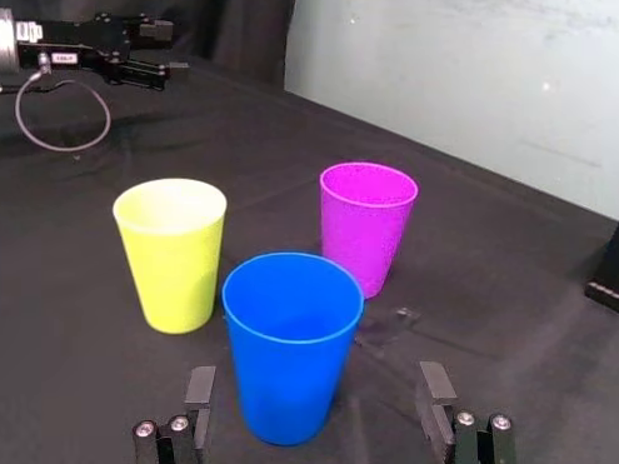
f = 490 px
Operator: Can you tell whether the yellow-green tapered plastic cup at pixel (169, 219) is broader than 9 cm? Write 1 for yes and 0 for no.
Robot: 0
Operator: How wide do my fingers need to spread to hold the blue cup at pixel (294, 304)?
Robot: 5.3 cm.
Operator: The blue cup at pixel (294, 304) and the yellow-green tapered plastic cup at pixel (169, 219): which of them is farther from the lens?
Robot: The yellow-green tapered plastic cup.
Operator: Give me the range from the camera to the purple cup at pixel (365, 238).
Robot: 31.3 cm.
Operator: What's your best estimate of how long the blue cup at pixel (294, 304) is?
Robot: 9.3 cm.
